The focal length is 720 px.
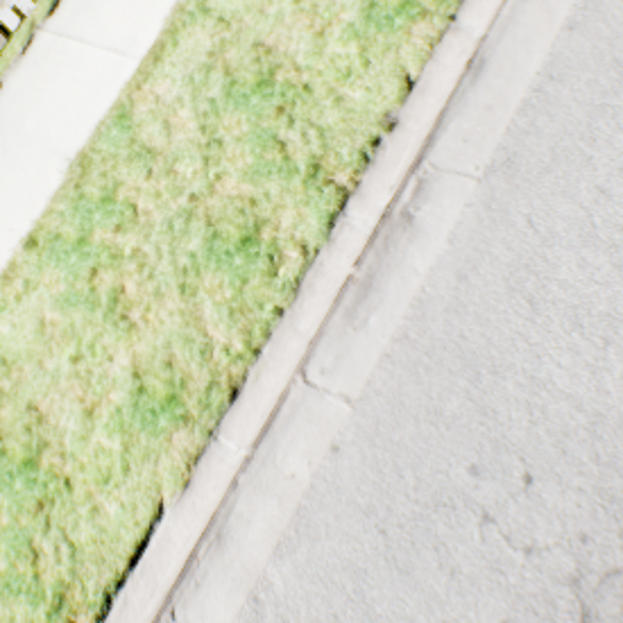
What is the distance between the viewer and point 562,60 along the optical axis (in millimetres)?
3998

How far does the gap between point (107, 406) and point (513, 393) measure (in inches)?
83.3

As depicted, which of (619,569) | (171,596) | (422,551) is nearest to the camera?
(619,569)

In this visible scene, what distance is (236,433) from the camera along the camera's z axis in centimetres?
380

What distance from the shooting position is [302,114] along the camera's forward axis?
4.26 m

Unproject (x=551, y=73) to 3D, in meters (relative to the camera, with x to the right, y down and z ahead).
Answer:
(1.25, -1.29, 3.99)

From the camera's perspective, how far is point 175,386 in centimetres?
398

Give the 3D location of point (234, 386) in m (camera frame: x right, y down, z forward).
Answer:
(-0.43, 0.37, 3.88)

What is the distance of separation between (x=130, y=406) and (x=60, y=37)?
302 cm

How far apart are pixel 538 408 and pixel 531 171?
120 centimetres

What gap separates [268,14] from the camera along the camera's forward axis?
457 cm

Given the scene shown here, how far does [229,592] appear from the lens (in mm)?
3704

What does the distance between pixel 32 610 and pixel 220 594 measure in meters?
1.03

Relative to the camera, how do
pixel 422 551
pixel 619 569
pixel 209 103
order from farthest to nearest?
pixel 209 103 → pixel 422 551 → pixel 619 569

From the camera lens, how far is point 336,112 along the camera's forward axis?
4.19 m

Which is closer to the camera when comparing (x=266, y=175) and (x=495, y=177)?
(x=495, y=177)

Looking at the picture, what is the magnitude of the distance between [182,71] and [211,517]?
9.19 feet

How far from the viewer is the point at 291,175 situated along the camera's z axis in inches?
164

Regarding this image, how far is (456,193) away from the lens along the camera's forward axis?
396 cm

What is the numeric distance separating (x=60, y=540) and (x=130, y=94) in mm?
2846

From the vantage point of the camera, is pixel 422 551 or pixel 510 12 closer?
pixel 422 551

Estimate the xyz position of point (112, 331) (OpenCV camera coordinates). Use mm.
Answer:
(-1198, 111, 4205)
